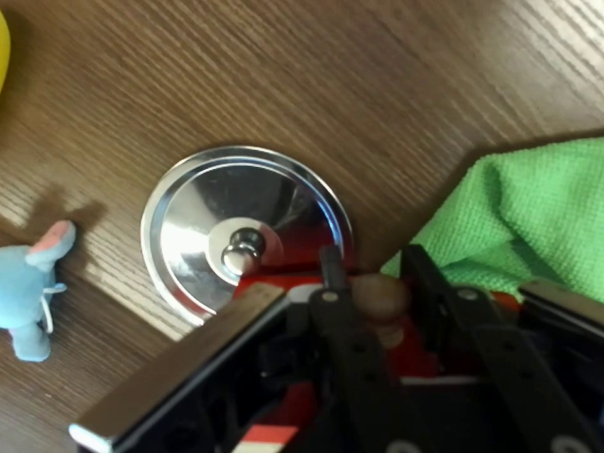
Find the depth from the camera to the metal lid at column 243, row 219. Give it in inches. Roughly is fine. About 8 in from the camera.
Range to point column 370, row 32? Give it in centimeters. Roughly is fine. Close to 17 cm.
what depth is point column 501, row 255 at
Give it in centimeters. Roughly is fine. Point column 501, row 255 sits about 19 cm away.
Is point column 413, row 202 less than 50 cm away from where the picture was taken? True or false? true
